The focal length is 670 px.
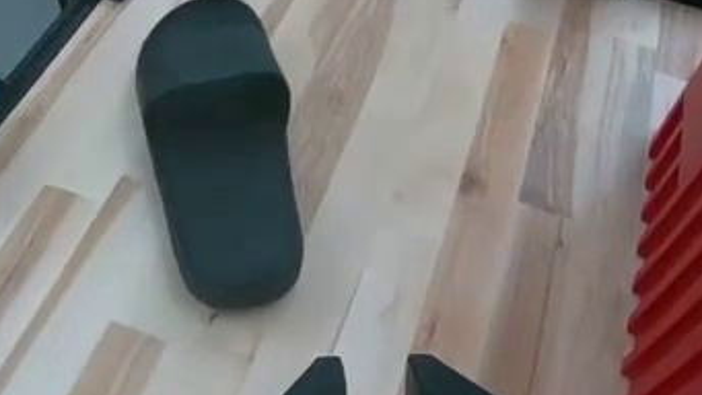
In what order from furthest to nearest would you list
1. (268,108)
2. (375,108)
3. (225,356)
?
(375,108) > (268,108) > (225,356)

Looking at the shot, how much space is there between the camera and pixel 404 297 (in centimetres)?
42.8

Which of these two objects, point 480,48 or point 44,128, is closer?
point 44,128

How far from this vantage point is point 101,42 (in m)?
0.524

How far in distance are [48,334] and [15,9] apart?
1624mm

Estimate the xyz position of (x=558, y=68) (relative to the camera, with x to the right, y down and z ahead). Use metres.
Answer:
(0.169, -0.104, 0.572)

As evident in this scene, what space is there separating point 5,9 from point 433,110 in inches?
62.82

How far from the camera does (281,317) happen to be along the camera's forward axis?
40.8cm

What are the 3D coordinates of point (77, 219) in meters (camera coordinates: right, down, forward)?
(-0.179, 0.014, 0.429)

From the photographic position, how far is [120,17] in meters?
0.542

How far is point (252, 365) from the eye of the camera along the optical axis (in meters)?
0.387

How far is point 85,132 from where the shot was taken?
0.471 metres

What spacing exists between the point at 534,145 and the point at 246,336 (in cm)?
26.5

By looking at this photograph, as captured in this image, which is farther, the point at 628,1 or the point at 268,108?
the point at 628,1

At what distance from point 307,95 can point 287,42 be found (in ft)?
0.193

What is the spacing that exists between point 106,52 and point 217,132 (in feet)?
0.479

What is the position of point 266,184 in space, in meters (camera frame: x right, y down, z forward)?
(-0.054, -0.008, 0.431)

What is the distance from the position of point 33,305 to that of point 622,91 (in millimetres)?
472

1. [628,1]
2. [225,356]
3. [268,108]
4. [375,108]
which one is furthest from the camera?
[628,1]

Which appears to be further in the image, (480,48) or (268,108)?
(480,48)

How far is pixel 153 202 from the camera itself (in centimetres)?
44.4

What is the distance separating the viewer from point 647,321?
0.400 metres

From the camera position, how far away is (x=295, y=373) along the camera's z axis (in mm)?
388
